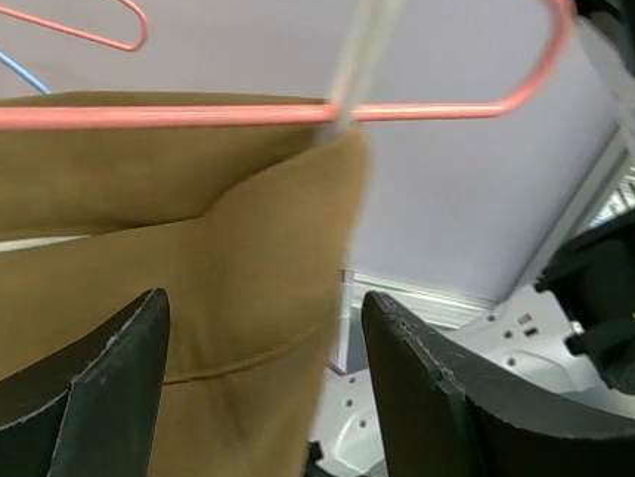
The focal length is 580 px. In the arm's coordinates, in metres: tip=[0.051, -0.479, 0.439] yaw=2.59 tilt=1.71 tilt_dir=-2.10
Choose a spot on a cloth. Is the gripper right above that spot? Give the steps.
Cloth: pixel (99, 257)
Where the gripper would land: (271, 307)
Gap right in the picture: about -0.049 m
Gap up in the picture: about 0.020 m
Picture right, in the arm's axes = (cos(yaw), sin(yaw)) = (cos(2.59), sin(2.59)) = (-0.852, 0.524)
Picture up, in the arm's axes = (-sin(yaw), cos(yaw)) = (-0.524, -0.852)
Move = gap right * picture right + gap up * picture up = -0.049 * (-0.852, 0.524) + 0.020 * (-0.524, -0.852) = (0.031, -0.043) m
Goal = tip + move = (0.051, -0.479) + (0.031, -0.043) = (0.082, -0.522) m
Distance to move = sqrt(0.031^2 + (-0.043)^2) = 0.053 m
Lined up (within 0.02 m)? 0.053 >= 0.02, so no
